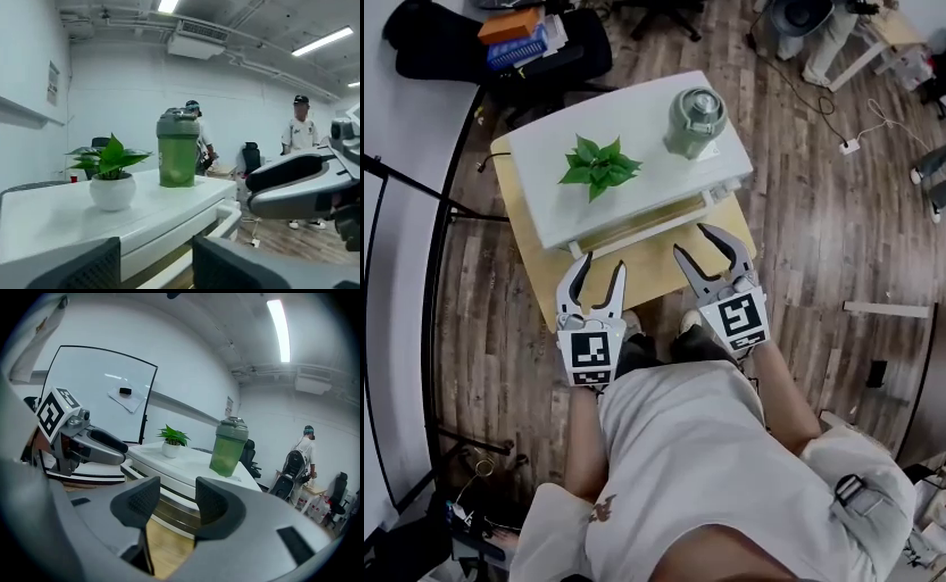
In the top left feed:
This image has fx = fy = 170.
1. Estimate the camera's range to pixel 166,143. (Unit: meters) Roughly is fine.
Somewhere near 0.32 m.
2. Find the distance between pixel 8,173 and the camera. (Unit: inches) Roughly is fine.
Somewhere near 42 in.
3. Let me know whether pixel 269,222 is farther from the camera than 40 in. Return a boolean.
True
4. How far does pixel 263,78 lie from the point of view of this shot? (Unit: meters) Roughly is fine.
Maybe 4.10 m.
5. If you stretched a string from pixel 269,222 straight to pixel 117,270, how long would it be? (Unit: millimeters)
My estimate is 2749 mm.
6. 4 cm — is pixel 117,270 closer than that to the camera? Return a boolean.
False
